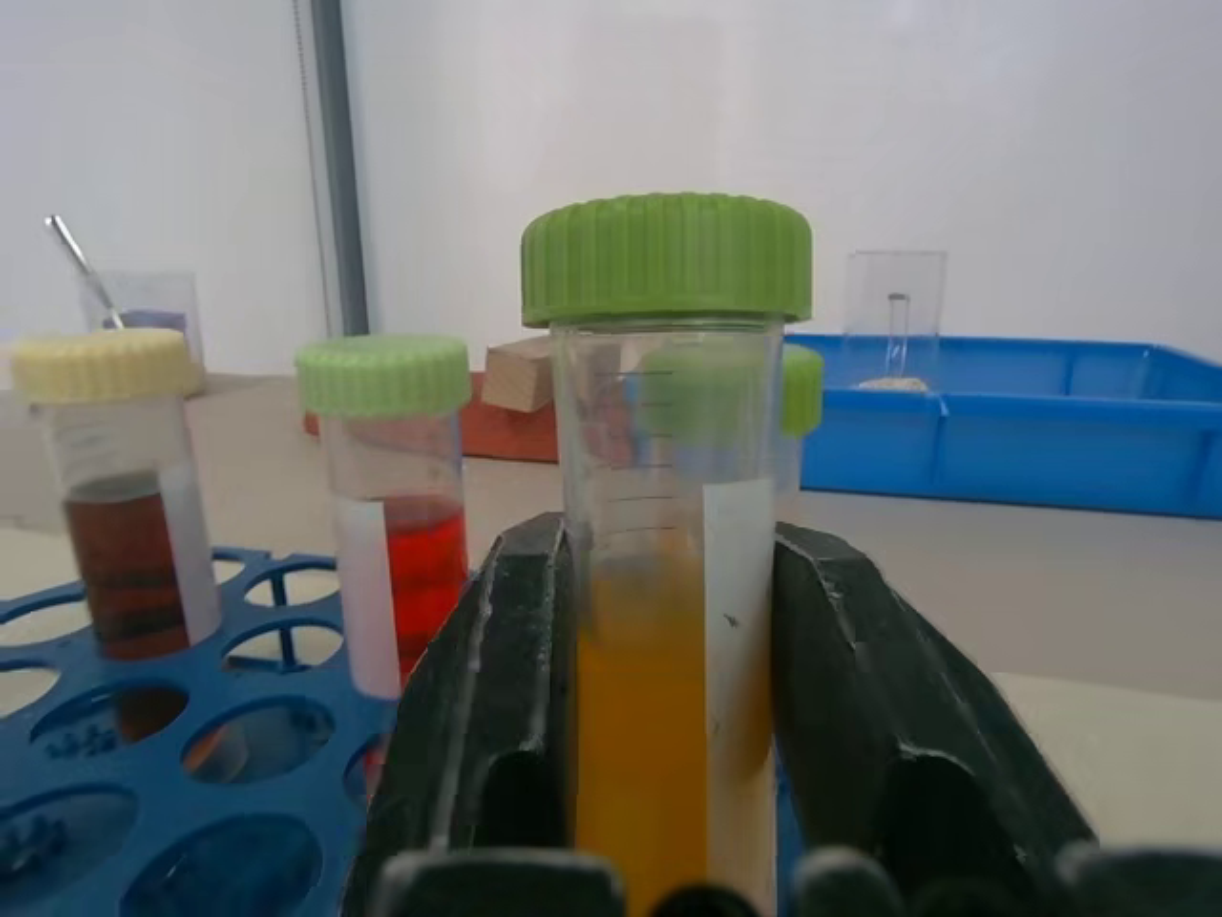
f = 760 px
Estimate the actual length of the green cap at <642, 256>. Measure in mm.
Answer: Roughly 31mm.
